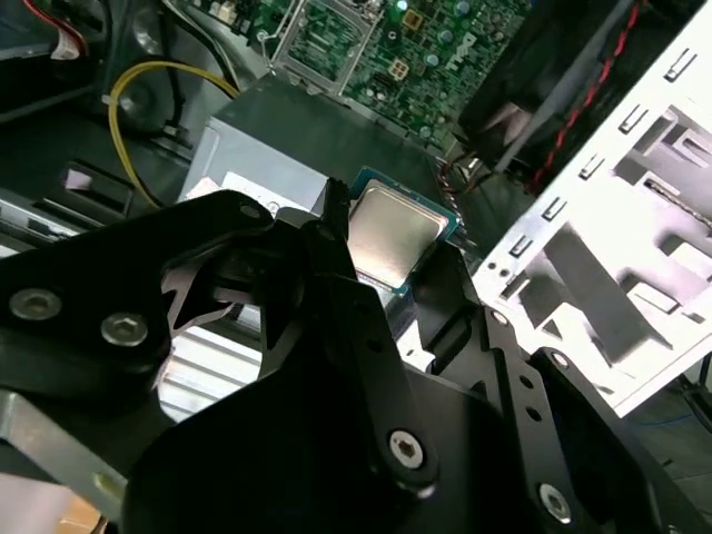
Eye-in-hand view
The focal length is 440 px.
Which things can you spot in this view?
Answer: I can see a black gripper, a square chip, a green circuit board, metal casing and some coloured wires.
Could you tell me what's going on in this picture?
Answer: A black mechanical gripper is holding a small item above what looks like the inside of an opened computer.
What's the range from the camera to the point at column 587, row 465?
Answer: Its depth is about 95 mm.
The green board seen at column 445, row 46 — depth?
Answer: It's 297 mm away.
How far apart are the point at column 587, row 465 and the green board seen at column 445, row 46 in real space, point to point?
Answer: Somewhere around 278 mm.
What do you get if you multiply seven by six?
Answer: Forty-two
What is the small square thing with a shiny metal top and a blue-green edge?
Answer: A computer processor chip
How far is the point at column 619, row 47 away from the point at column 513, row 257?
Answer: Looks like 92 mm.
